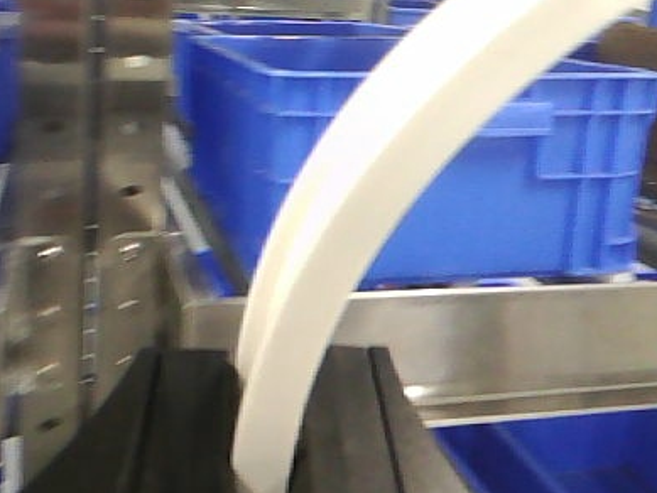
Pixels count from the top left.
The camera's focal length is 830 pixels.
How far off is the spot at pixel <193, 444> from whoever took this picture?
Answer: It's about 95 mm away.
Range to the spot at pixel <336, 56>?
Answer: 940 mm.
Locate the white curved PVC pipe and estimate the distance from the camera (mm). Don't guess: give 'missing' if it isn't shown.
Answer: <436, 85>, 85 mm
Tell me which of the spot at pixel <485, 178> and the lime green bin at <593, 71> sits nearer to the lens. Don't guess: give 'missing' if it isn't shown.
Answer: missing
